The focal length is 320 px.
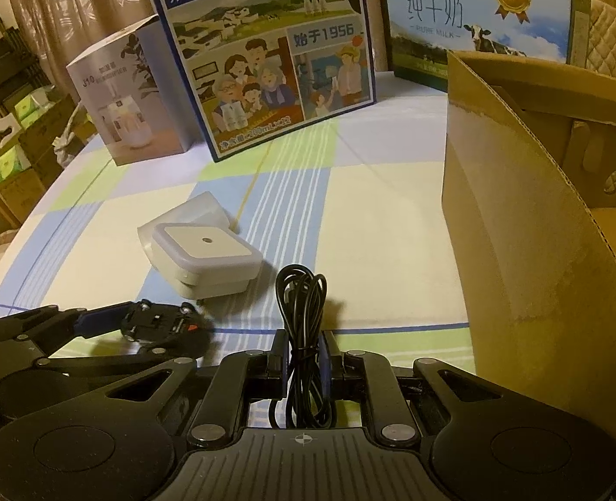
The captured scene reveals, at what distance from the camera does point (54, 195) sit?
1.359 feet

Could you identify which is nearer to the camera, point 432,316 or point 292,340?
point 292,340

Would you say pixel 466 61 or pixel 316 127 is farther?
pixel 316 127

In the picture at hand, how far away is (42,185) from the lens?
32.11 inches

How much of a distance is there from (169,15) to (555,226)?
12.84 inches

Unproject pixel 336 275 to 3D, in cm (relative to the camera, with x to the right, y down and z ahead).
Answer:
(1.9, 1.7, 22.0)

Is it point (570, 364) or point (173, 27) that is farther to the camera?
point (173, 27)

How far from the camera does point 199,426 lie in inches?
2.22

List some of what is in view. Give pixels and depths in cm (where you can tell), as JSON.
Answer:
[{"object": "coiled black cable", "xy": [301, 304]}, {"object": "open cardboard box", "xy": [542, 229], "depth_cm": 8.0}]

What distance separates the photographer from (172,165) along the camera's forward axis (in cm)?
37.2

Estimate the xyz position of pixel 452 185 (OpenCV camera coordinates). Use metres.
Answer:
(0.096, -0.044, 0.200)

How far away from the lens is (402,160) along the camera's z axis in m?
0.295

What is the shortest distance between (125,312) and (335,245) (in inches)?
6.21

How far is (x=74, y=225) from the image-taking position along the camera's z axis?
0.336 metres

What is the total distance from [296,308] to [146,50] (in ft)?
1.099

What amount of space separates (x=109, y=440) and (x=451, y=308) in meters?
0.191

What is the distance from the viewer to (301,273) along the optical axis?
0.533 ft

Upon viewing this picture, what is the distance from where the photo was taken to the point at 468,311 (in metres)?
0.176
